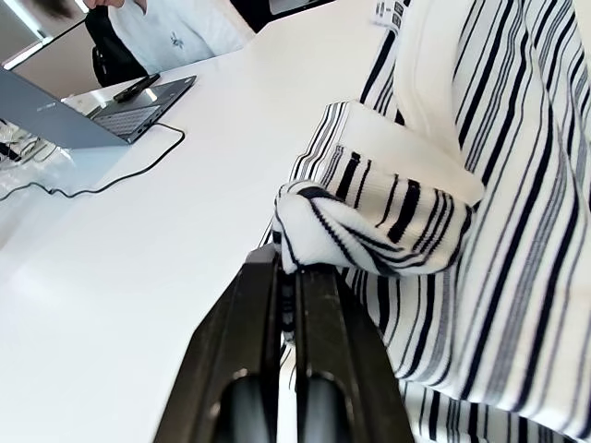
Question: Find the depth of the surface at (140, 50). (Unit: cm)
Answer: 86.0 cm

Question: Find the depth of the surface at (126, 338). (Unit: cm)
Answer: 26.5 cm

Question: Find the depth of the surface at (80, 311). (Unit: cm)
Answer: 31.4 cm

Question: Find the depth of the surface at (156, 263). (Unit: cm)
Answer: 31.6 cm

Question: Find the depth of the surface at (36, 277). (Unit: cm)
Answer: 39.9 cm

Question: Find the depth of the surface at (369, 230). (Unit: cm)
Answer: 7.0 cm

